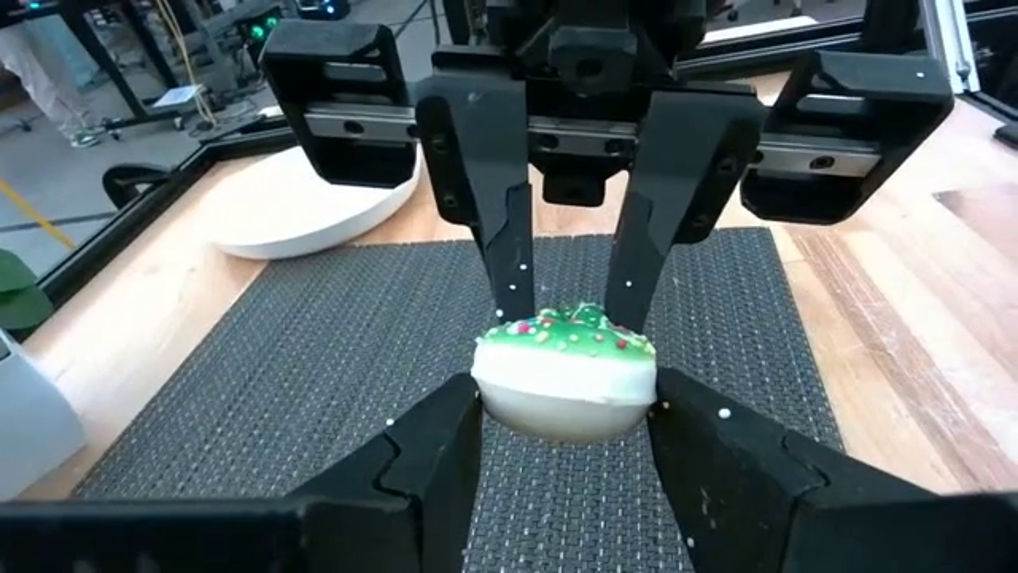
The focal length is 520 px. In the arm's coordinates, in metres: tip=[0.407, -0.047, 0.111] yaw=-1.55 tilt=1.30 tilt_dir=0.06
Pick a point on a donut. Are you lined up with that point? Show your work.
Donut: at (563, 371)
Going straight down, the gripper lands at: (560, 382)
Offset right in the image ~ 0.001 m
Offset up in the image ~ -0.010 m (measured in the arm's xy plane; from this camera angle, the point appears above the landing spot)
Image right, in the arm's axes = (cos(yaw), sin(yaw)) = (cos(-1.55), sin(-1.55)) = (0.021, -1.000)
Image up, in the arm's axes = (-sin(yaw), cos(yaw)) = (1.000, 0.021)
Move = offset right * image right + offset up * image up = 0.001 * (0.021, -1.000) + (-0.010) * (1.000, 0.021) = (-0.010, -0.001) m
Target = tip + move = (0.407, -0.047) + (-0.010, -0.001) = (0.397, -0.048) m
Length of the move = sqrt((-0.010)**2 + (-0.001)**2) = 0.010 m
Lined up (within 0.02 m)? 0.010 < 0.02, so yes
